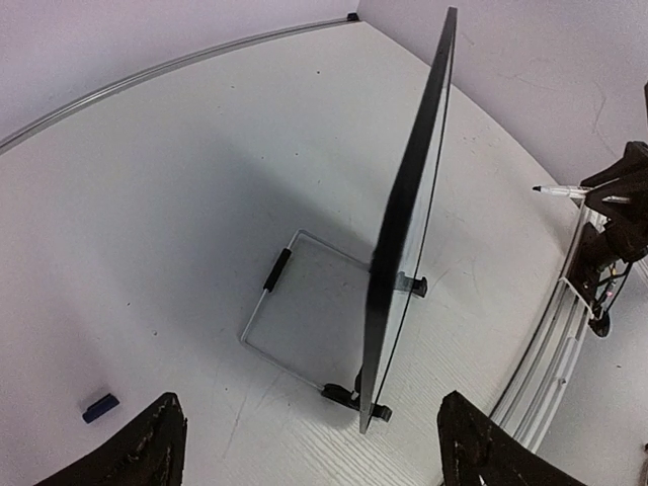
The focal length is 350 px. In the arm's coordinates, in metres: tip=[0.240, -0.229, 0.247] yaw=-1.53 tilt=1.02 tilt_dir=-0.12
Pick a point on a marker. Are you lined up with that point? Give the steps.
Marker: pixel (568, 191)
Spot straight below the gripper: (252, 422)
Error right in the image ≈ 0.220 m
Error up in the image ≈ 0.148 m
Image right, in the arm's axes = (cos(yaw), sin(yaw)) = (cos(-1.53), sin(-1.53)) = (0.041, -0.999)
Image up, in the arm's axes = (-sin(yaw), cos(yaw)) = (0.999, 0.041)
Move = error right × image right + error up × image up = 0.220 × (0.041, -0.999) + 0.148 × (0.999, 0.041) = (0.157, -0.214) m
Goal = tip + move = (0.240, -0.229) + (0.157, -0.214) = (0.397, -0.443) m
Length of the move = √(0.157² + (-0.214)²) = 0.265 m
Lined up (within 0.02 m)? 0.265 ≥ 0.02, so no
